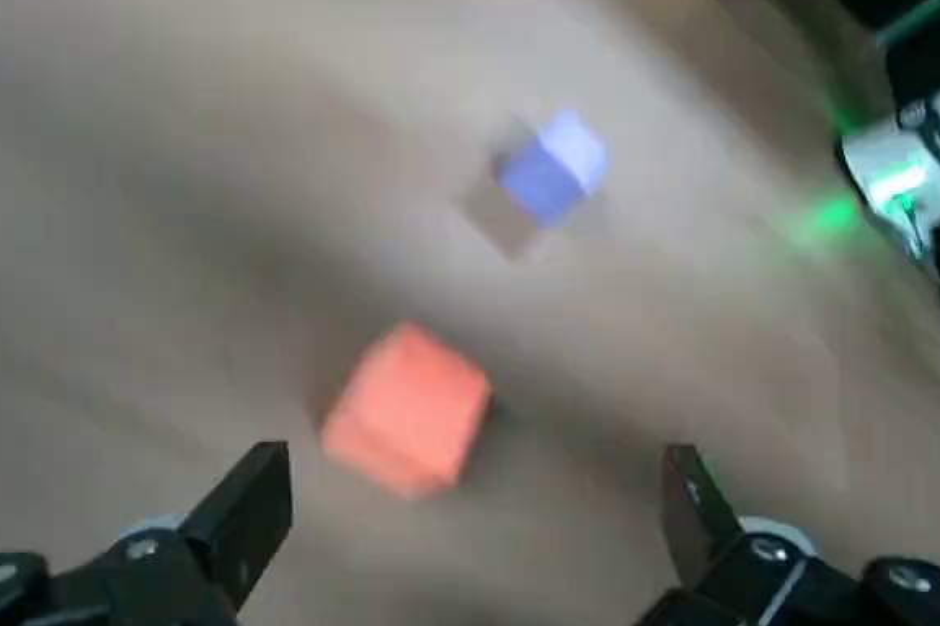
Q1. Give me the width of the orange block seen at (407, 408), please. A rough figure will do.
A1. ~8cm

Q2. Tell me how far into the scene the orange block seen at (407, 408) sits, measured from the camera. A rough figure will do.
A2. ~34cm

